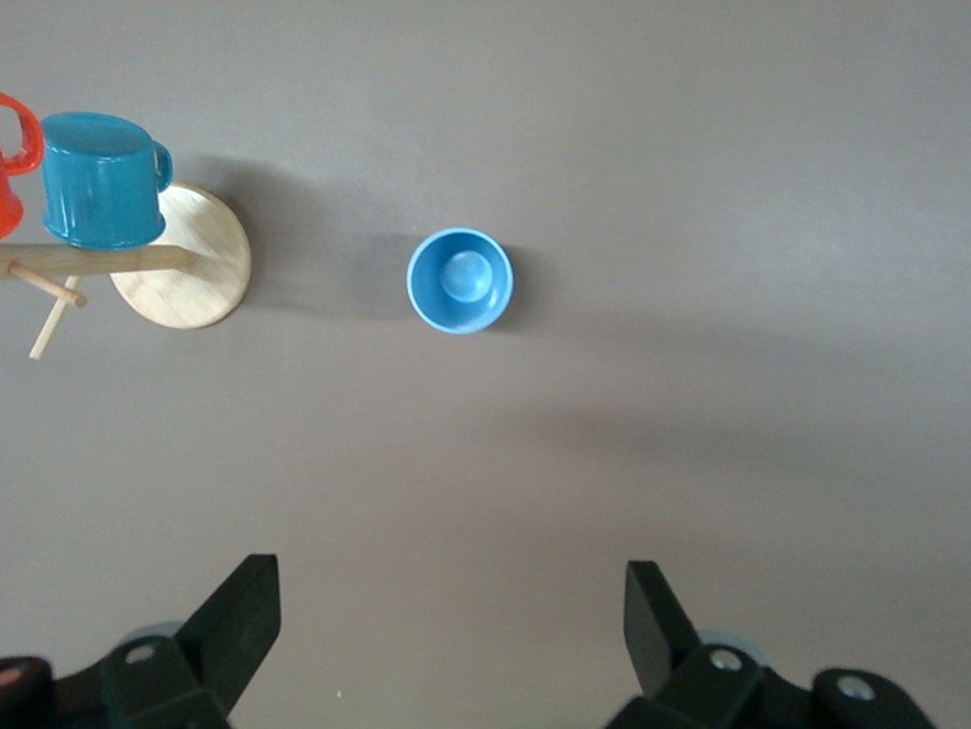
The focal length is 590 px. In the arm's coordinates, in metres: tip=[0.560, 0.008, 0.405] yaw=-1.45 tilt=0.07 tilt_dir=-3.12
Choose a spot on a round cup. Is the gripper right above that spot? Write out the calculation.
Round cup: at (460, 272)
Where the gripper would land: (482, 368)
Error right in the picture ≈ -0.019 m
Error up in the picture ≈ 0.091 m
Picture right, in the arm's axes = (cos(yaw), sin(yaw)) = (cos(-1.45), sin(-1.45)) = (0.121, -0.993)
Picture up, in the arm's axes = (-sin(yaw), cos(yaw)) = (0.993, 0.121)
Move = error right * picture right + error up * picture up = -0.019 * (0.121, -0.993) + 0.091 * (0.993, 0.121) = (0.088, 0.030) m
Target = tip + move = (0.560, 0.008) + (0.088, 0.030) = (0.648, 0.038) m
Length of the move = sqrt(0.088^2 + 0.030^2) = 0.093 m
Lined up (within 0.02 m)? 0.093 >= 0.02, so no
